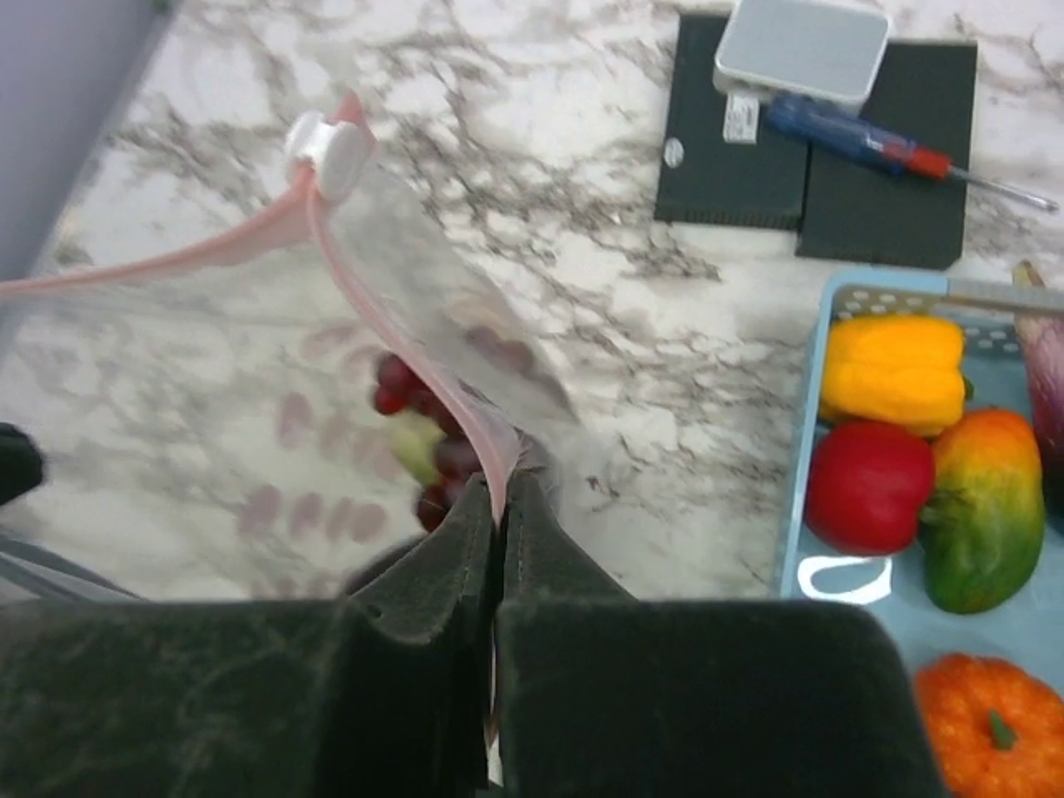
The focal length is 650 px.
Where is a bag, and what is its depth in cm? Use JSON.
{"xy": [193, 386], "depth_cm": 52.2}
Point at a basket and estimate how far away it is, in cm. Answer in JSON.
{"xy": [1021, 632], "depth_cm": 39.1}
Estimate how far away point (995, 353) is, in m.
0.412
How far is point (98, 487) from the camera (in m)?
0.519
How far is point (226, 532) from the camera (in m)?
0.494
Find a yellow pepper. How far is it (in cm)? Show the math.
Pixel: (891, 366)
Endpoints: (889, 422), (903, 316)
Size in pixels = √((903 - 889)² + (422 - 316)²) = 107 px
Physical size ≈ 6.3 cm
Distance from the camera = focal length × physical size / size in pixels = 650 × 6.3 / 107 = 38.3 cm
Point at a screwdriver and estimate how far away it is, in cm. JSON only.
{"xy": [800, 117], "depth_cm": 44.0}
